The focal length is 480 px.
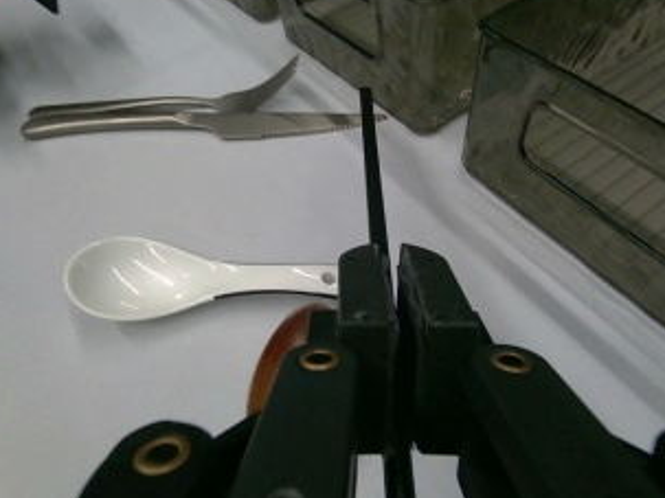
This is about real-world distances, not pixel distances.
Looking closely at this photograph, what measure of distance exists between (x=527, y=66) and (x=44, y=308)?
0.23 m

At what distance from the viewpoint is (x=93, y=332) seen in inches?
8.50

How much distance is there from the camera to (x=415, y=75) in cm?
23.5

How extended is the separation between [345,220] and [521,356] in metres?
0.17

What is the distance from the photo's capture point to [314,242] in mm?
229

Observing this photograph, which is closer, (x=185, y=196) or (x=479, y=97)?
(x=479, y=97)

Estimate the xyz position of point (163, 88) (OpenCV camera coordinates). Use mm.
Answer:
(-114, -108, 322)

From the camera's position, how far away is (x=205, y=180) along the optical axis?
0.26 m

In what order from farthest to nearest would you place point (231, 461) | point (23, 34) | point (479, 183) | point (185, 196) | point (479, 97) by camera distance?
point (23, 34)
point (185, 196)
point (479, 183)
point (479, 97)
point (231, 461)

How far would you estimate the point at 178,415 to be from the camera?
187mm

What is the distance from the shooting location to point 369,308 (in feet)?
0.25

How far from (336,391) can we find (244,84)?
28.7 centimetres

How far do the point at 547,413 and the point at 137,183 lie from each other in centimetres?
25.9

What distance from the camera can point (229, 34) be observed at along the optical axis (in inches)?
13.86

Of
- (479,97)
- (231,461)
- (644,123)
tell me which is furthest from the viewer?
(479,97)

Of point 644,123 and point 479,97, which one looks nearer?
point 644,123

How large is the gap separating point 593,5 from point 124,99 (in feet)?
0.91

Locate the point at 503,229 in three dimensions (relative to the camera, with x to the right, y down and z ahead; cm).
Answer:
(7.9, -0.9, 21.9)

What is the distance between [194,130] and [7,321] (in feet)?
0.47

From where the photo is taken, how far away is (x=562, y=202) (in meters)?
0.19

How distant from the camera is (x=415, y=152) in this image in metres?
0.26

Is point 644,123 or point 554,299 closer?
point 644,123

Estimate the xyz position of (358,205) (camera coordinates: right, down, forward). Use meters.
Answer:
(0.013, -0.022, 0.239)
